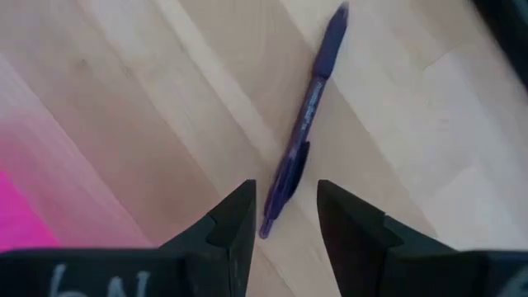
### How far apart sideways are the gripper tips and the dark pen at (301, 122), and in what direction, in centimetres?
Right: 1 centimetre.

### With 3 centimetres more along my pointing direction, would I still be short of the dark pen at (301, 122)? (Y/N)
Y.

